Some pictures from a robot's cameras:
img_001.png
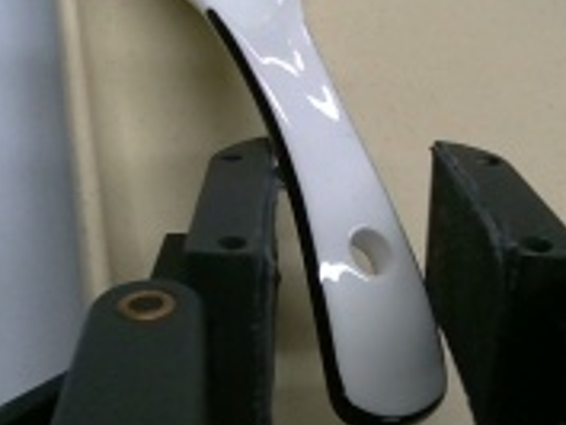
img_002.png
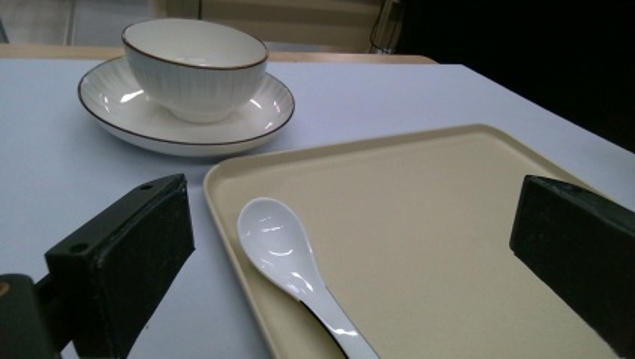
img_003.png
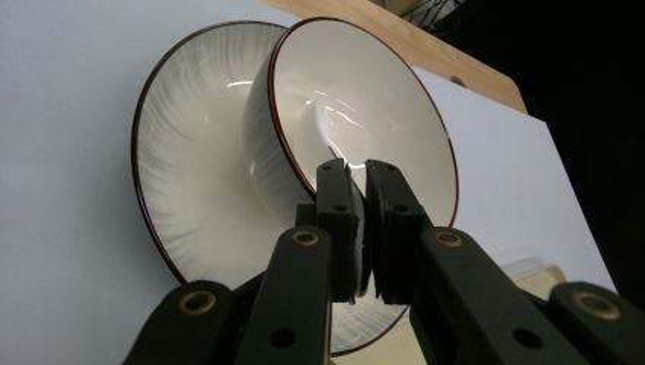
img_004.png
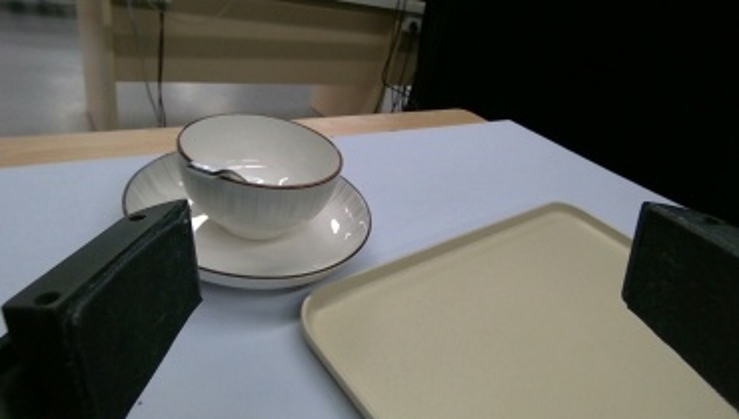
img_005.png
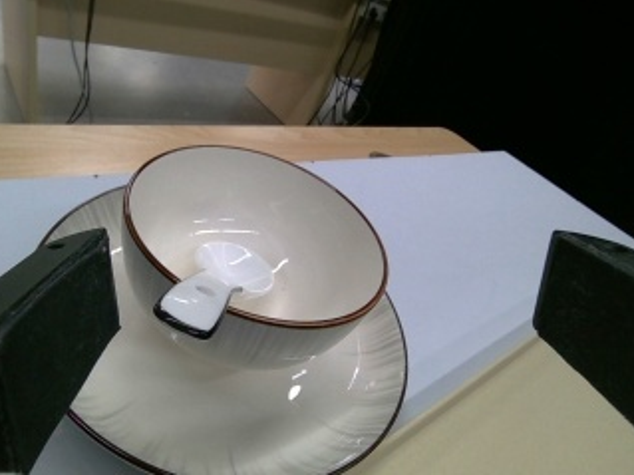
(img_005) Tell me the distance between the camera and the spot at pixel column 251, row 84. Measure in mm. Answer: About 2274 mm.
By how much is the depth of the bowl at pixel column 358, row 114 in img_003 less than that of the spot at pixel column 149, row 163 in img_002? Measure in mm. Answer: 59 mm.
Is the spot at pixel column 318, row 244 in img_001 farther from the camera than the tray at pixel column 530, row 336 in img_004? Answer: No.
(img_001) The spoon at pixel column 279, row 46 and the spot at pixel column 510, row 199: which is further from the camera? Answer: The spoon at pixel column 279, row 46.
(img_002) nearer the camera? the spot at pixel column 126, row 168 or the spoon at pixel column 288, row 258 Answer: The spoon at pixel column 288, row 258.
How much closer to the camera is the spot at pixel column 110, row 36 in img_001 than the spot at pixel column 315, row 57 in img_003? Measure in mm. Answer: 42 mm.
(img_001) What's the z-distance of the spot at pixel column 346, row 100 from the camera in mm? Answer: About 136 mm.
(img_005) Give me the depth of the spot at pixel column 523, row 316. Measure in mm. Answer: About 350 mm.
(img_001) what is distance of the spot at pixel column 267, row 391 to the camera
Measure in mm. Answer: About 76 mm.
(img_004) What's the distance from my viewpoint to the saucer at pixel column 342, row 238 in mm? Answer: About 340 mm.
